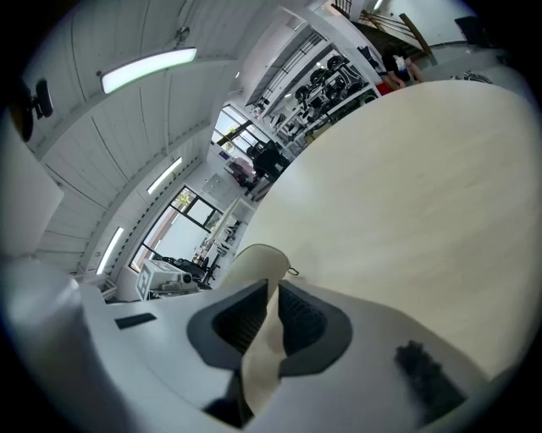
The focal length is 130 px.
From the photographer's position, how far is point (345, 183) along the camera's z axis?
249mm

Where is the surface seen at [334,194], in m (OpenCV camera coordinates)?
(0.131, -0.051, 0.258)

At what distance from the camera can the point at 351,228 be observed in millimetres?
176

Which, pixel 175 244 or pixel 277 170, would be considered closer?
pixel 277 170

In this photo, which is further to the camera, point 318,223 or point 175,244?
point 175,244

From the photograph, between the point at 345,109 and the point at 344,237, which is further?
the point at 345,109

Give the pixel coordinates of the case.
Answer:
(253, 262)

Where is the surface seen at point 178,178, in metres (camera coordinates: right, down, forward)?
(-3.465, -1.478, 3.906)

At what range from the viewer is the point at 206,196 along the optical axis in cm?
454.2

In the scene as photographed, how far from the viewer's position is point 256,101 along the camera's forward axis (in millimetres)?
2242

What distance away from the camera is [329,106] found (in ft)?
5.412

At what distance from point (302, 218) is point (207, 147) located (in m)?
5.101

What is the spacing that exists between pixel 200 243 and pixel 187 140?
3392 mm

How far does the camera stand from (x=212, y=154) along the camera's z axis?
4.807 meters

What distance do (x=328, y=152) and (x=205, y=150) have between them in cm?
511.6

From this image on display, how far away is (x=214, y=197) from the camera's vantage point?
429.5 centimetres

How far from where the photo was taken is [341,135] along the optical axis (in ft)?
1.335

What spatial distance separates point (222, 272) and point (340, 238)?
11.353ft
